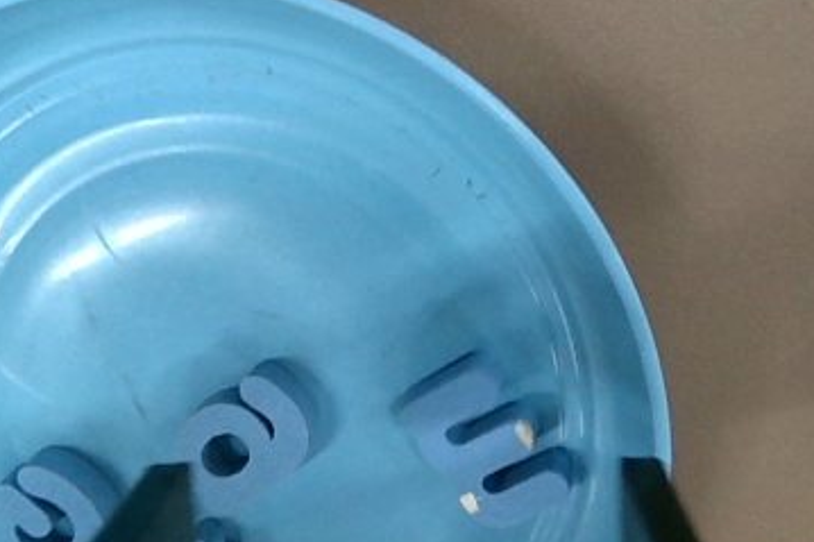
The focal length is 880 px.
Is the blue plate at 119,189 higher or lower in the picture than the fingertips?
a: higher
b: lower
a: higher
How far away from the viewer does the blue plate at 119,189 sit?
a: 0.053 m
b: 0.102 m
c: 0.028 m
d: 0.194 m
d: 0.194 m
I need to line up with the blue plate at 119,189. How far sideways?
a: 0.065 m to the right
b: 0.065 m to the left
b: 0.065 m to the left
